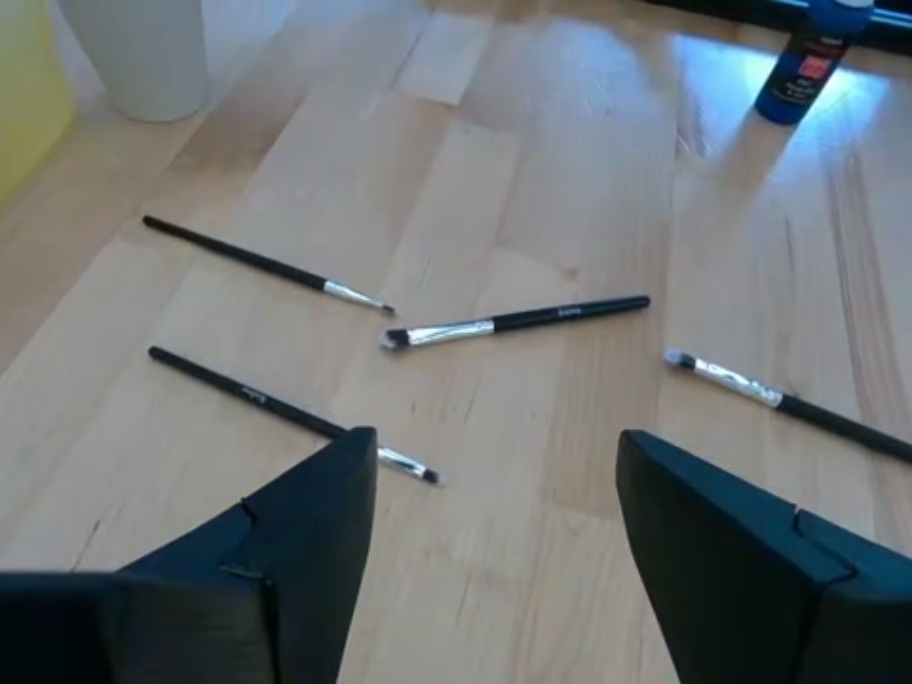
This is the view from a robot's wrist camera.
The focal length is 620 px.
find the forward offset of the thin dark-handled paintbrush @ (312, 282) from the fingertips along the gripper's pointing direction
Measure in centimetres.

19.8 centimetres along the approach axis.

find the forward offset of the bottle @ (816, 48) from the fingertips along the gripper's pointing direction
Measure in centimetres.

31.5 centimetres along the approach axis.

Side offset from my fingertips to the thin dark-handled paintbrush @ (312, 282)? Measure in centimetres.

Estimate: 7.3 centimetres left.

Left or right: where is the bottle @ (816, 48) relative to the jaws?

Hmm, right.

